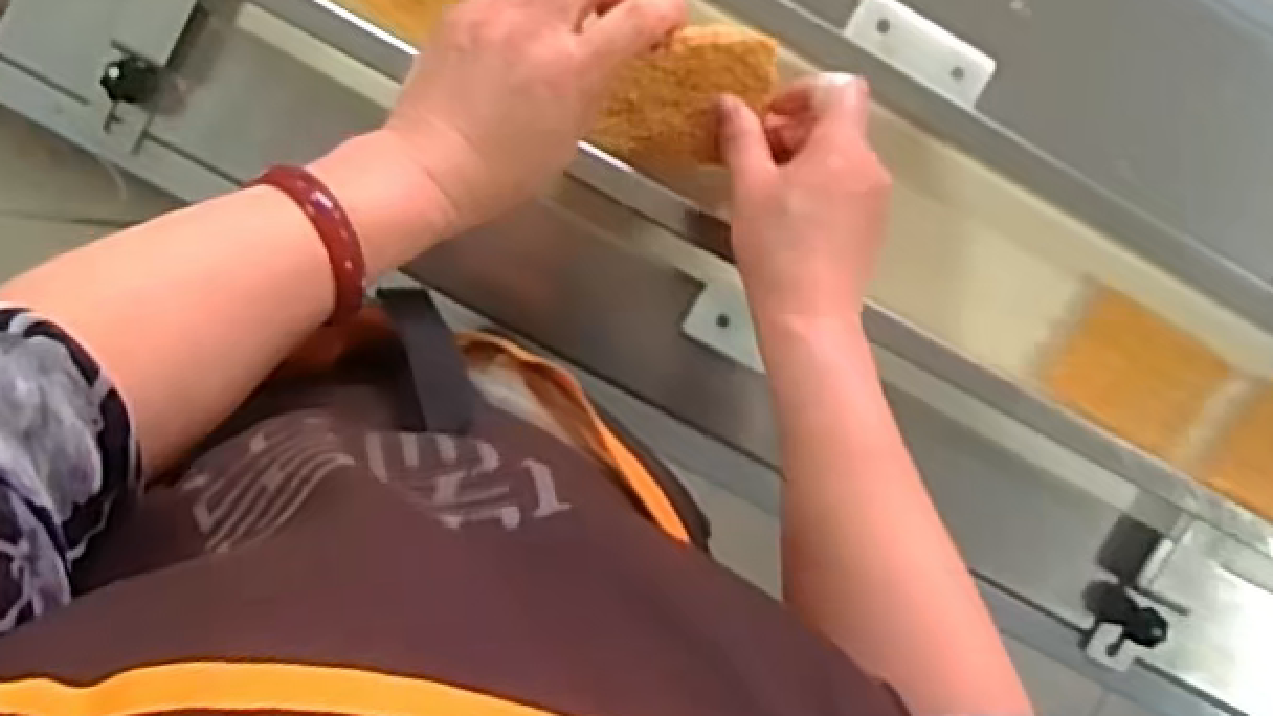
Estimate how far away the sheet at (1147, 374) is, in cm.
68.6
